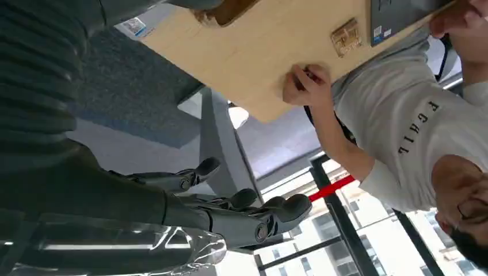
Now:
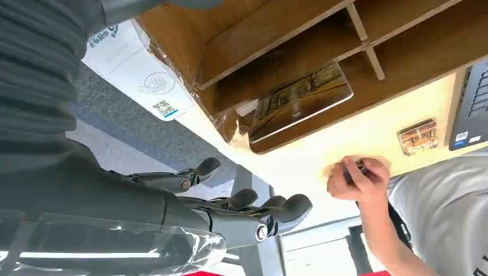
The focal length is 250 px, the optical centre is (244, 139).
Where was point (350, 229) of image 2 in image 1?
[312, 162]
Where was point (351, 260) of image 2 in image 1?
[317, 188]
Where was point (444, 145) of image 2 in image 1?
[367, 42]
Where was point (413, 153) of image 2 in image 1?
[345, 54]
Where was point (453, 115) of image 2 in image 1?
[368, 12]
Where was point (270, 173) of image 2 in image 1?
[233, 92]
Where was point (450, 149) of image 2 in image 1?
[372, 45]
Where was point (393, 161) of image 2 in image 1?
[331, 65]
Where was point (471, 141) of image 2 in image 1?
[385, 35]
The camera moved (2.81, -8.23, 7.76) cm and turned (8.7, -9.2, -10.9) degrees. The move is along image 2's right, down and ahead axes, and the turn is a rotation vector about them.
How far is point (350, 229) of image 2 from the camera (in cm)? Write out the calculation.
In image 1: (312, 162)
Lens distortion: small
With the camera's turn undone = (312, 162) rotated by (-8.7, 9.2, 10.9) degrees = (350, 221)
Parallax in y = 221 - 229 = -8 px, too small to triangulate
Depth ≈ 326.4 cm
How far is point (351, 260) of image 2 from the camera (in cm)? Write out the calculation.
In image 1: (317, 188)
Lens distortion: small
With the camera's turn undone = (317, 188) rotated by (-8.7, 9.2, 10.9) degrees = (352, 252)
Parallax in y = 252 - 260 = -8 px, too small to triangulate
Depth ≈ 319.7 cm
